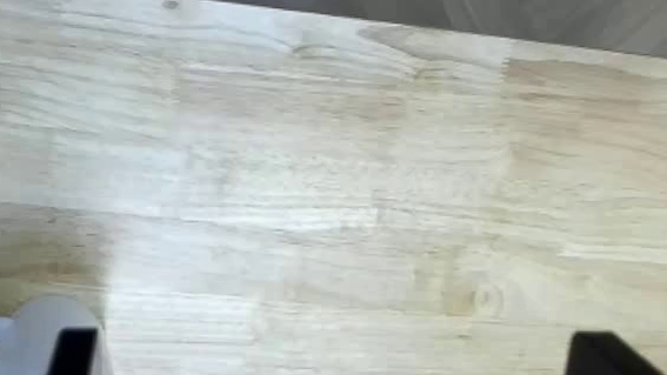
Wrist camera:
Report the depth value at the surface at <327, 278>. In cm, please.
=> 60 centimeters.
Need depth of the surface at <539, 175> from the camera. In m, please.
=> 0.61 meters.
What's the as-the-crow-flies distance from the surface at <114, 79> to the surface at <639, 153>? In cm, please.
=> 35 centimeters.
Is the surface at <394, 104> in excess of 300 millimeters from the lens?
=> Yes.
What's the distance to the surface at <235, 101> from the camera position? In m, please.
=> 0.54 meters.
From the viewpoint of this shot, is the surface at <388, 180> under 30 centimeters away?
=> No.
